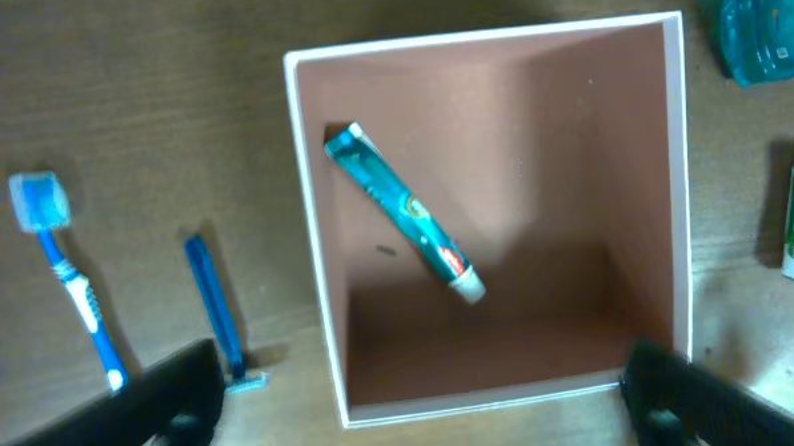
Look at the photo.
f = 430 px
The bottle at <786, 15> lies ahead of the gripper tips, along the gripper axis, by 206 millimeters.
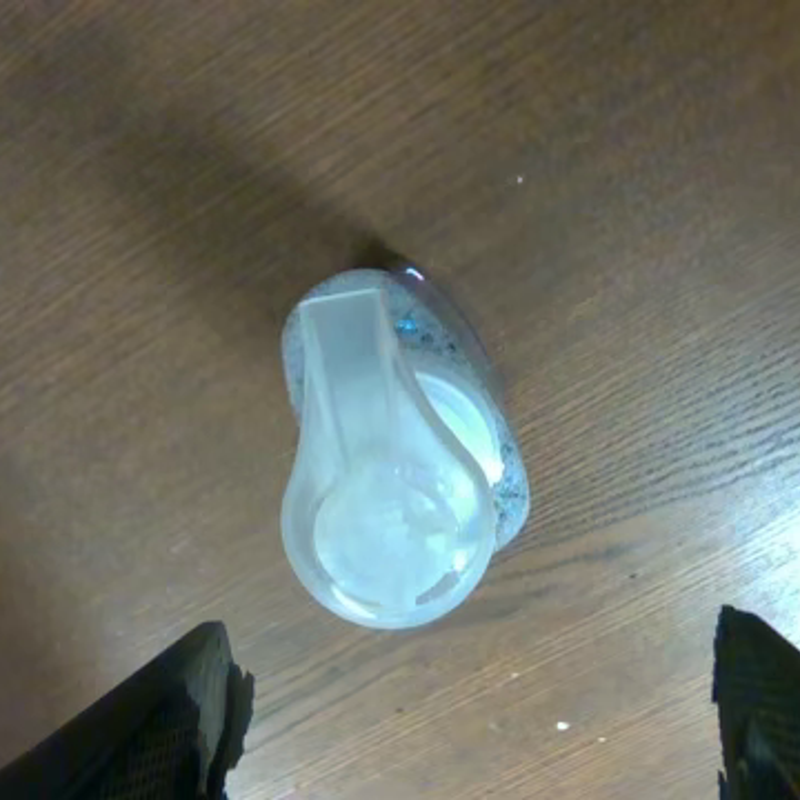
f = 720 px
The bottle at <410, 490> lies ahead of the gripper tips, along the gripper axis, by 26 millimeters.
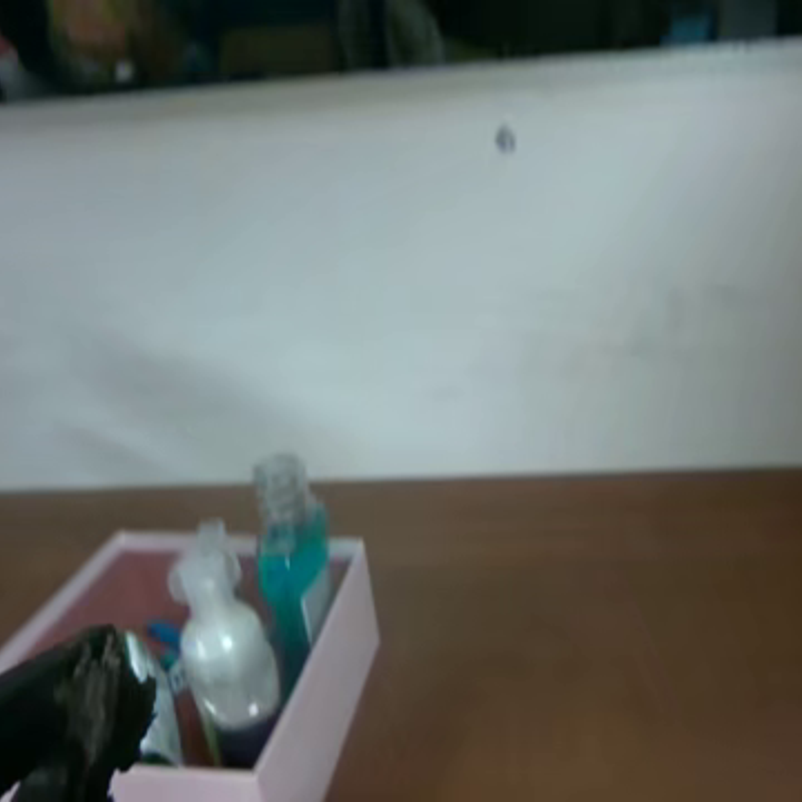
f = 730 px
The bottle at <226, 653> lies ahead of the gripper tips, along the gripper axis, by 211 millimeters.
